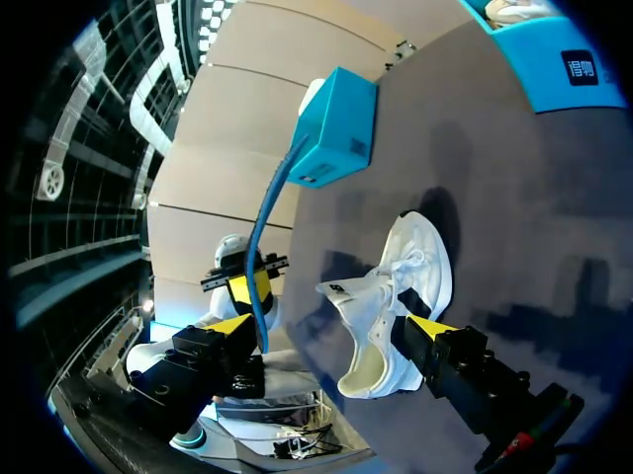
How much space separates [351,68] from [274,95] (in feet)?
2.800

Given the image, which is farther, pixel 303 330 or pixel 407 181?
pixel 303 330

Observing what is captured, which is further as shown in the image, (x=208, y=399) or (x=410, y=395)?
(x=410, y=395)

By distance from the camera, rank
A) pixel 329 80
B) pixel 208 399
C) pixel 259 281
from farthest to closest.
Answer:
pixel 329 80
pixel 259 281
pixel 208 399

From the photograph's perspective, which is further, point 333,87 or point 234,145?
point 234,145

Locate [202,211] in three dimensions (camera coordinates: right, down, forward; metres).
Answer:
(-1.038, -0.252, 1.449)

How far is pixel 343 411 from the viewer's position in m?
0.403

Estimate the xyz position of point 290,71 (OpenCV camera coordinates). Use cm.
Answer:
(-38.1, -163.4, 145.9)

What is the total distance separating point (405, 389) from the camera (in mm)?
251

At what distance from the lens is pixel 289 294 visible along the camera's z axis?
90.7cm

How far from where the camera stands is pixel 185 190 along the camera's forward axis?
1371mm

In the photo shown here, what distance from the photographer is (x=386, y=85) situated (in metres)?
0.460

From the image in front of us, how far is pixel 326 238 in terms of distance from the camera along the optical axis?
645 mm

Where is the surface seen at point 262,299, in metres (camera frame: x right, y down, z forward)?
(-0.072, 0.060, 0.207)

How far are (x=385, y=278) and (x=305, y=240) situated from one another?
1.958ft

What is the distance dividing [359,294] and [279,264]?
138 mm

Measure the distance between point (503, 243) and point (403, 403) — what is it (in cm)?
30.4

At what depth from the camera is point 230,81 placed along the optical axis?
1.313 m

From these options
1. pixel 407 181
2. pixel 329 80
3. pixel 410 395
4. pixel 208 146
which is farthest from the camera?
pixel 208 146

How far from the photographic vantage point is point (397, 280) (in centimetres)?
25.1

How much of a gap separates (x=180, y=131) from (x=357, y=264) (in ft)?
6.400

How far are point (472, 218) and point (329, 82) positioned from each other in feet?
1.890

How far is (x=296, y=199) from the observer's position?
1.808 meters
